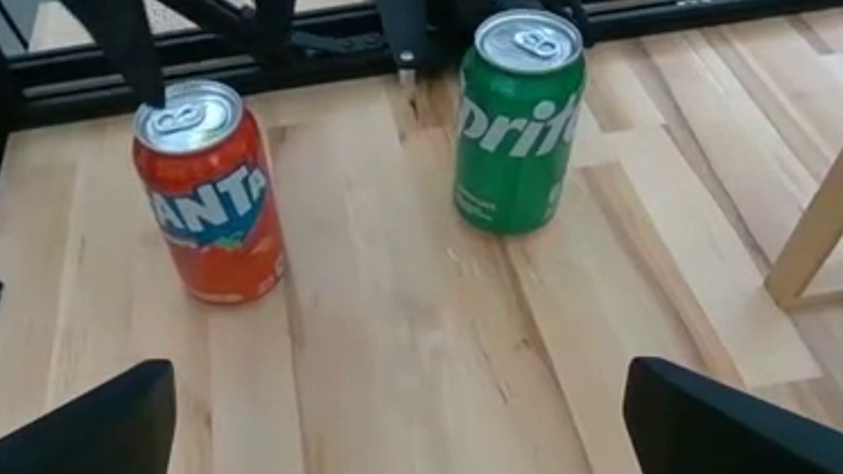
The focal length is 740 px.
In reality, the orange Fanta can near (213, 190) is 65 mm wide.
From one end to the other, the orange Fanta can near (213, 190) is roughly 131 mm.
